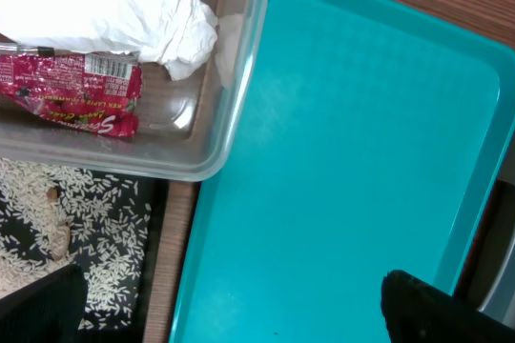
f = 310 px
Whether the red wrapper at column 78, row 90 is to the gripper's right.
No.
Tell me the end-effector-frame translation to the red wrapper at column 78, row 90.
Left: 11.5 cm / up: 2.7 cm / forward: 15.9 cm.
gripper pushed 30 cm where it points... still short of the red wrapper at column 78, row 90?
No.
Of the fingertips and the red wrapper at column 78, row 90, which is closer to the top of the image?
The red wrapper at column 78, row 90.
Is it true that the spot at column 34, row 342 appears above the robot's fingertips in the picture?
No.
